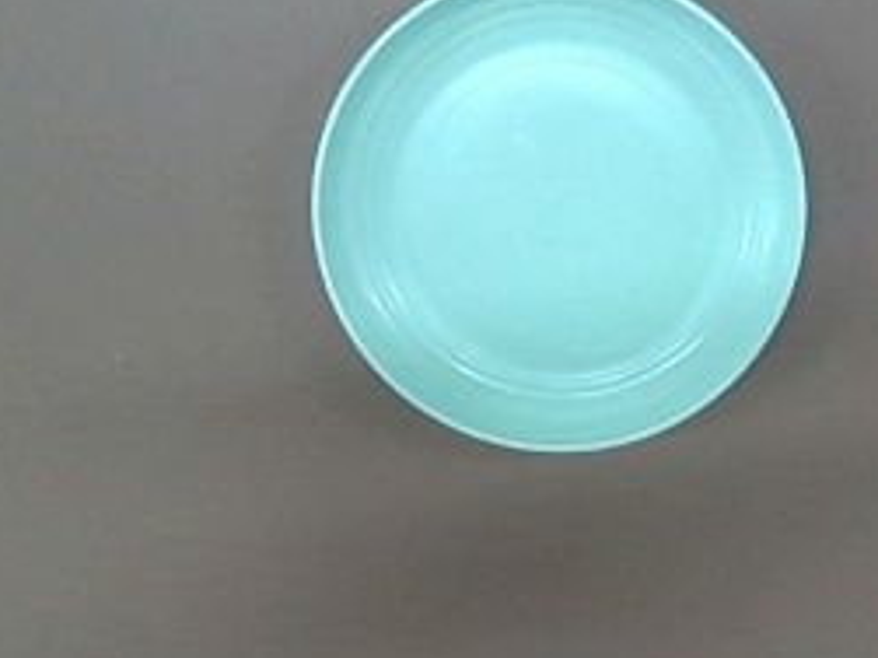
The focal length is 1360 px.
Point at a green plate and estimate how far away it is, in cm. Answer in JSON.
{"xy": [557, 183], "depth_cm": 55.9}
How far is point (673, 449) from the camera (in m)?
0.591
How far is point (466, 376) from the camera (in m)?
0.568
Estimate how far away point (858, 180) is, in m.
0.568
